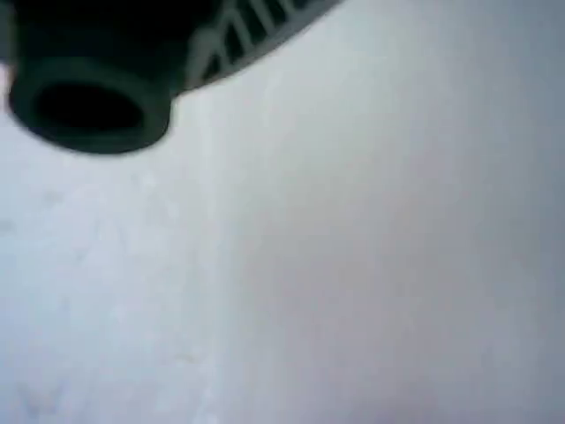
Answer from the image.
**I'd like the distance from the camera to the surface at [528, 18]. Report lengths in inches.**
Approx. 9.5 inches

**So how far away from us is the surface at [519, 46] in this picture? Report lengths in inches.**
Approx. 9.5 inches

**Could you tell me how far apart the surface at [519, 46] and the surface at [528, 18] really are? Report lengths in inches.**
Approx. 0.7 inches

